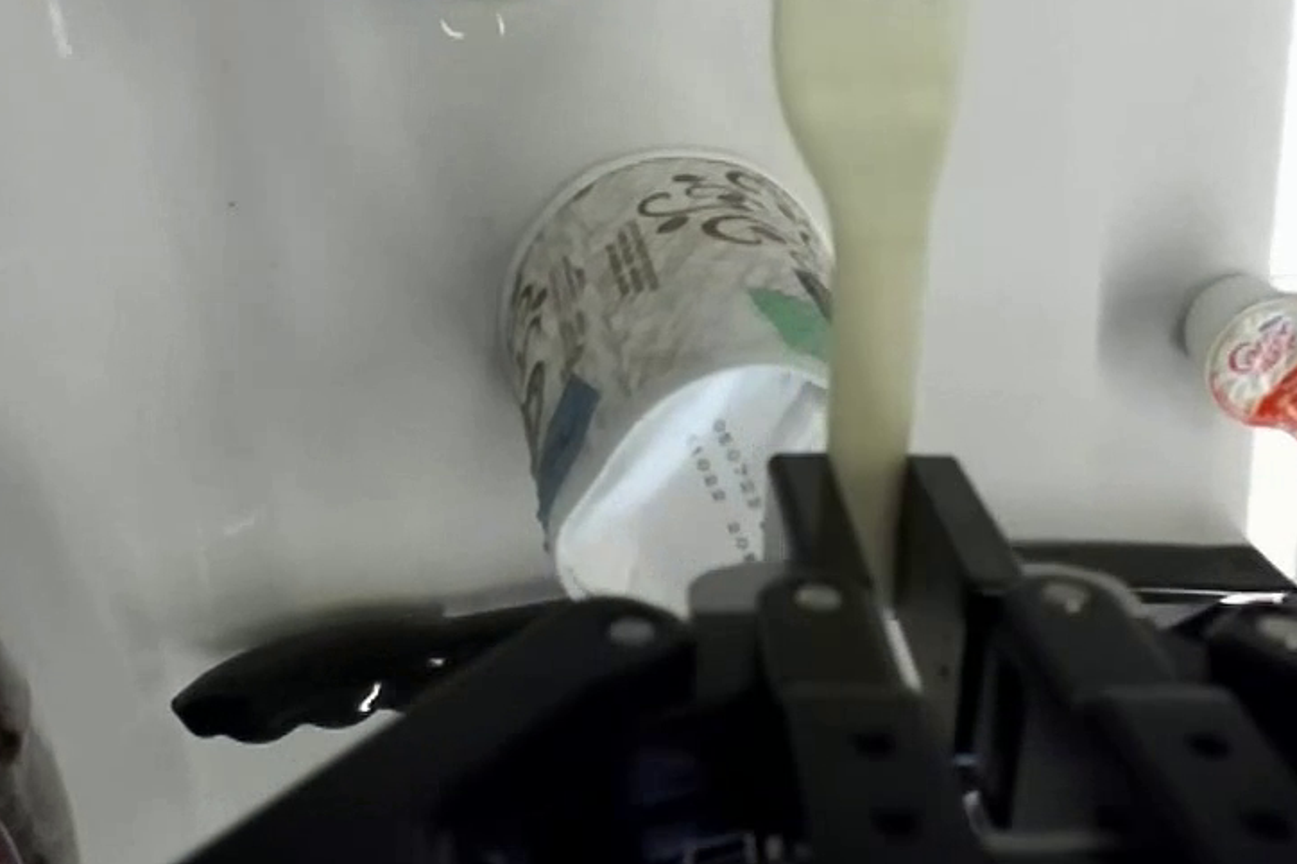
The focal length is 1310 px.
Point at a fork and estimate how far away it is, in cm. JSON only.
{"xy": [871, 117], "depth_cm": 16.4}
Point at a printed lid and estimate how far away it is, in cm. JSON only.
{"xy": [1279, 370], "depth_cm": 31.7}
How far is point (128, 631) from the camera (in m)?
0.36
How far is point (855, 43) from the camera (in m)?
0.16
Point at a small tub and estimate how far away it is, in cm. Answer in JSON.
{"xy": [1224, 319], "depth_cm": 32.1}
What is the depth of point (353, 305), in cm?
33.0
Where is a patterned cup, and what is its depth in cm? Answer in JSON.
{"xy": [656, 332], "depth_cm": 24.5}
